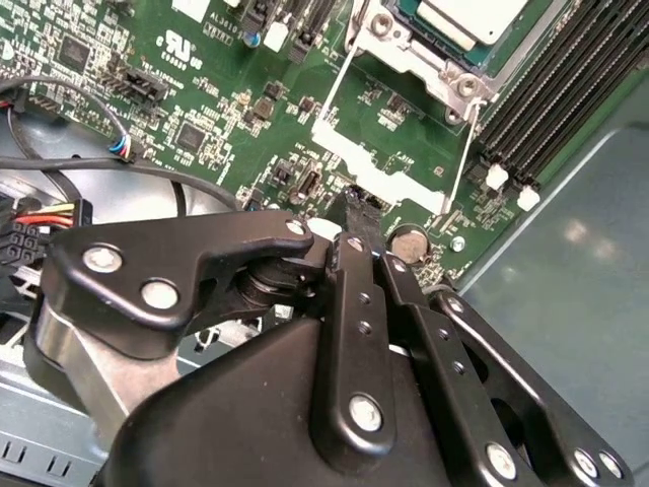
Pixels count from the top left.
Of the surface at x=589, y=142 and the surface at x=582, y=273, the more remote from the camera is the surface at x=589, y=142.
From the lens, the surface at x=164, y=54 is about seventeen centimetres away.
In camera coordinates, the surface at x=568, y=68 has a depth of eighteen centimetres.
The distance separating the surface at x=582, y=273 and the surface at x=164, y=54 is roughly twenty centimetres.
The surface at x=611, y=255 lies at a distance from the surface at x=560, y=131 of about seven centimetres.
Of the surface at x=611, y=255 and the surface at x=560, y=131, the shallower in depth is the surface at x=611, y=255.
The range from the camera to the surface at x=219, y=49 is seventeen centimetres.
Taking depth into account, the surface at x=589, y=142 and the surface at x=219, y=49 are eighteen centimetres apart.
